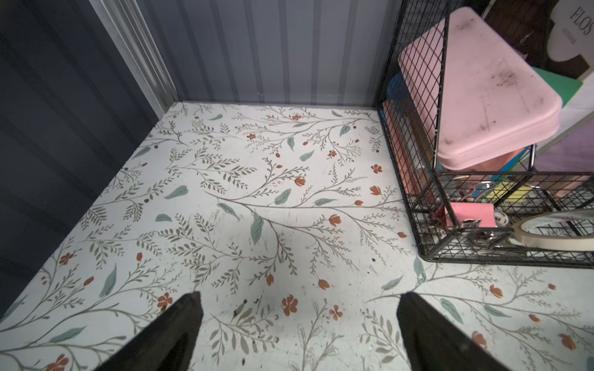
Operator: Which is closer: pixel <113, 61>, pixel <308, 257>?
Robot: pixel <308, 257>
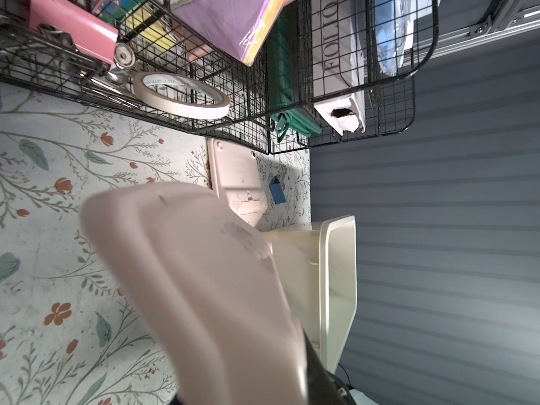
Operator: Which is closer: pixel <416, 183>, pixel <197, 179>?
Robot: pixel <197, 179>
